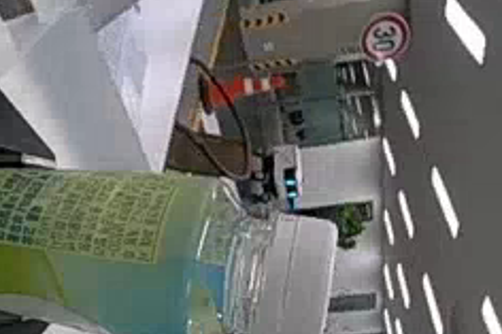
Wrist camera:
Q: If a wiper moved leftward across the whole photo, which would it pass later, the round sign or the bottle at (124, 254)?
A: The bottle.
Q: Suppose scene points in front of the lens get negative z values. Which object's z is the minimum of the two, the bottle at (124, 254) or the round sign?
A: The round sign.
Q: When handing tools across in bottom-to-top image order, which of the round sign or the bottle at (124, 254) passes over first?
A: The bottle.
Q: Comparing closeness to the camera, which of these claims is a mistake: the bottle at (124, 254) is nearer or the round sign is nearer?
A: The round sign is nearer.
Q: To wedge a folded napkin into the gap between the round sign and the bottle at (124, 254), which side of the bottle at (124, 254) should it go against, from the camera's view: left or right?
A: Right.
